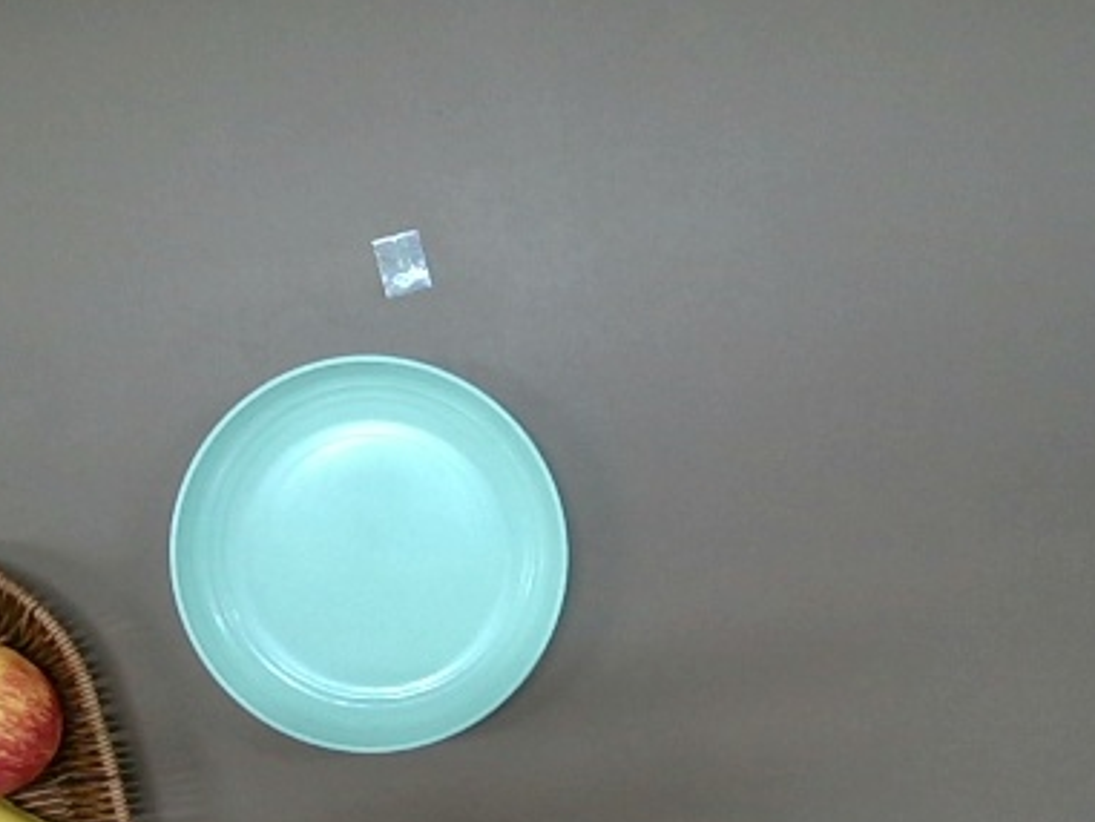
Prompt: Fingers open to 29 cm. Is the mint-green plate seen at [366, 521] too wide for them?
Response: nope

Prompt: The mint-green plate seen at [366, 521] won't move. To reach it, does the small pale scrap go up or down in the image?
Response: down

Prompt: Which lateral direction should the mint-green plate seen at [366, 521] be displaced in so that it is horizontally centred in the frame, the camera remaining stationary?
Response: right

